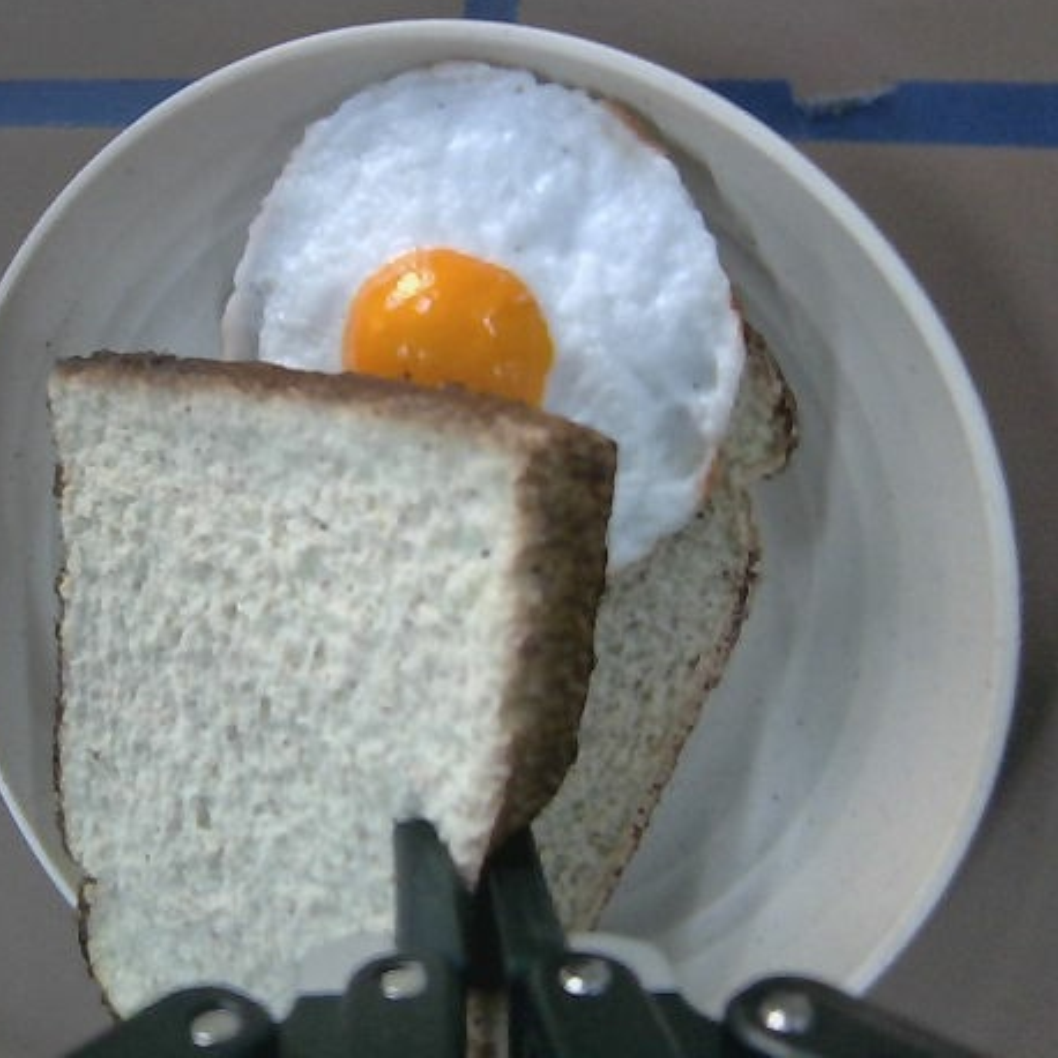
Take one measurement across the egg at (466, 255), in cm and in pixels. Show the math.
True size ≈ 8.7 cm
Opposite edges: (290, 159), (732, 401)
Size in pixels = √((732 − 290)² + (401 − 159)²) = 504 px
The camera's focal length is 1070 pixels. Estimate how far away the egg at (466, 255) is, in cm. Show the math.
Distance = focal length × true size / size in pixels = 1070 × 8.7 / 504 = 18.5 cm
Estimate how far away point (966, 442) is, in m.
0.164
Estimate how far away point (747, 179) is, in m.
0.171
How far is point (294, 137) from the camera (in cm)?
19.7
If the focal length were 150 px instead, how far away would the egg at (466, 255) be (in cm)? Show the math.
Distance = focal length × true size / size in pixels = 150 × 8.7 / 504 = 2.6 cm
